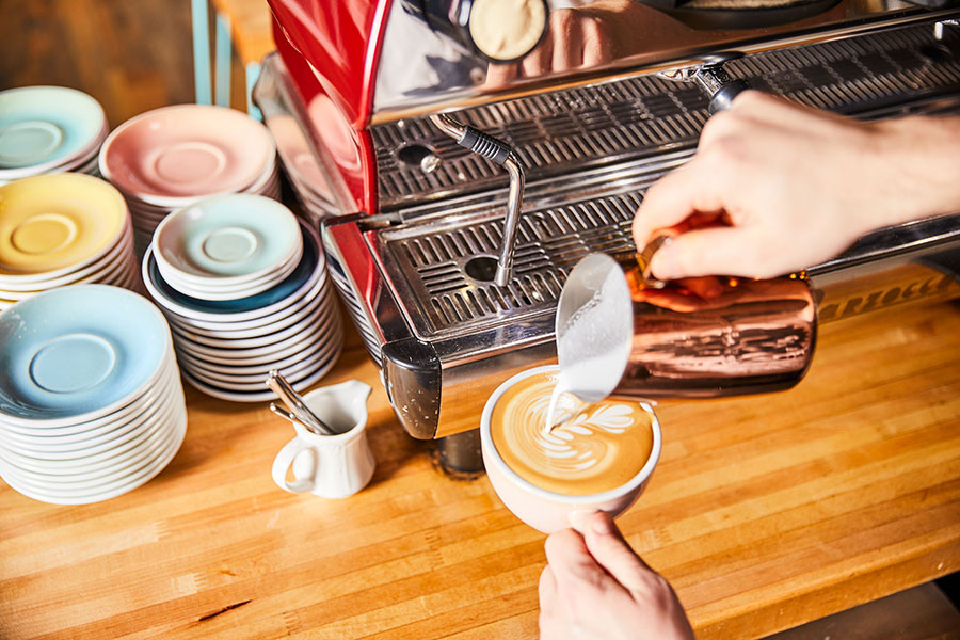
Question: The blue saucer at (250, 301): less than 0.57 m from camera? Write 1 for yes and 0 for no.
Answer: 0

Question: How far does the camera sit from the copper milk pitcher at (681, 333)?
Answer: approx. 74.0 cm

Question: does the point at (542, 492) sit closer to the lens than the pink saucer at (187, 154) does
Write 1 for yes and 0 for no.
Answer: 1

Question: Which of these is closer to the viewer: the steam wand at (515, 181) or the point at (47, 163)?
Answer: the steam wand at (515, 181)

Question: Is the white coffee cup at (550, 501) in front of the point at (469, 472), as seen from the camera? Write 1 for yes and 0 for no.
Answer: 1

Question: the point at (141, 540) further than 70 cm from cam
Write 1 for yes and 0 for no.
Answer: 1

